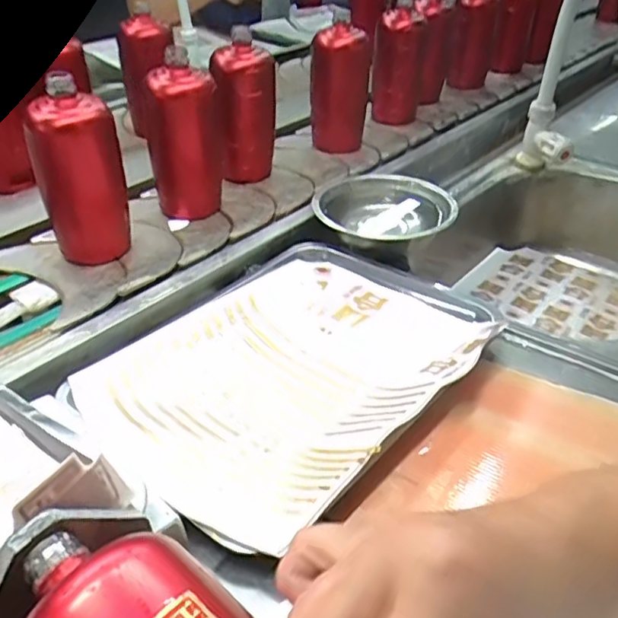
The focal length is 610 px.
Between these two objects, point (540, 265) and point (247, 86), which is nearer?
point (247, 86)

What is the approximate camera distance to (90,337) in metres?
0.548

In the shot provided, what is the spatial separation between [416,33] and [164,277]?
2.049 ft

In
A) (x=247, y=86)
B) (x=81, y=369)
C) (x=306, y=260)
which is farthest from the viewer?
(x=247, y=86)

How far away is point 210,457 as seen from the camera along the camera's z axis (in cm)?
45.0

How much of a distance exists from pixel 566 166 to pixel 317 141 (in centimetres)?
38.7

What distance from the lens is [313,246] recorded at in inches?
27.95

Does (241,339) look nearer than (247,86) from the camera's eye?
Yes

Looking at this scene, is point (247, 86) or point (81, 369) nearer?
point (81, 369)

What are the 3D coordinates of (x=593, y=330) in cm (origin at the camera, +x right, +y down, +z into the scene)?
(37.9, 2.9, 81.6)

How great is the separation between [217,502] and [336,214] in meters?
0.443

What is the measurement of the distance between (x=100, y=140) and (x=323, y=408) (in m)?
0.351

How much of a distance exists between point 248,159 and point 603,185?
0.528m

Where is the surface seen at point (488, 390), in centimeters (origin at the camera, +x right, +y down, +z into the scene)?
(15.1, 6.9, 51.3)

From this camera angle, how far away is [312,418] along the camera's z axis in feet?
1.633

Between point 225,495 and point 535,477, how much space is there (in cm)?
22.1

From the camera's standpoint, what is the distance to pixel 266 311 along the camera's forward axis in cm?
62.1

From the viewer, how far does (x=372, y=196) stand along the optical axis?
0.792 m

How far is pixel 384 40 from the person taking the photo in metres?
1.025

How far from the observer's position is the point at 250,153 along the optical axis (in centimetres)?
84.1

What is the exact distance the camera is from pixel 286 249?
71.0 cm

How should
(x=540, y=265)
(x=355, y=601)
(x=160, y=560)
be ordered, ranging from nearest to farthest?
(x=355, y=601) → (x=160, y=560) → (x=540, y=265)

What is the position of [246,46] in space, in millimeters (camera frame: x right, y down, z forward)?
(-80, -335, 780)
